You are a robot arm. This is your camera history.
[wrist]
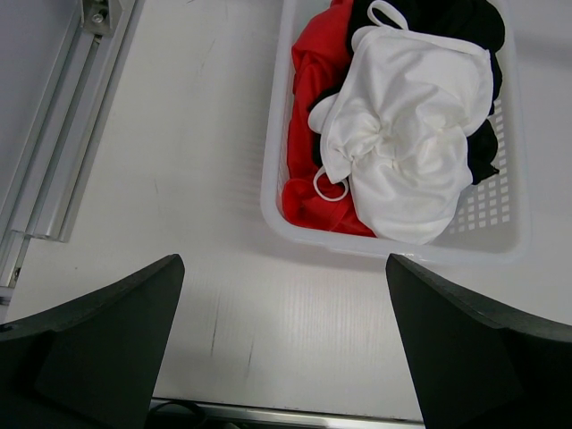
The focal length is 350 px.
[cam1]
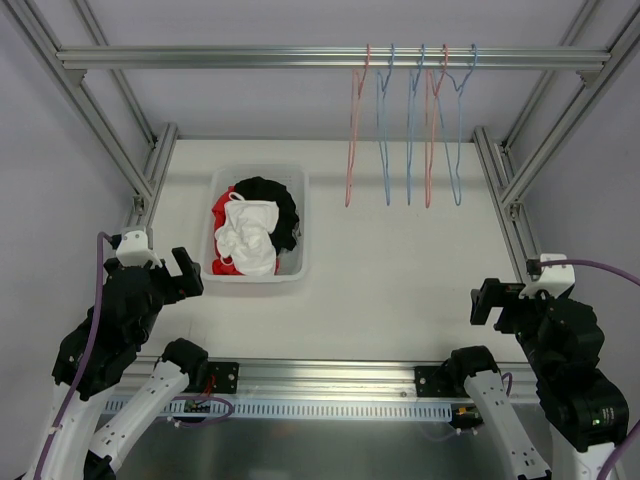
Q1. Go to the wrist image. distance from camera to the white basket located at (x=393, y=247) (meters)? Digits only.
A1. 0.316

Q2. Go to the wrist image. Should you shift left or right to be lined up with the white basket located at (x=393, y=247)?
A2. right

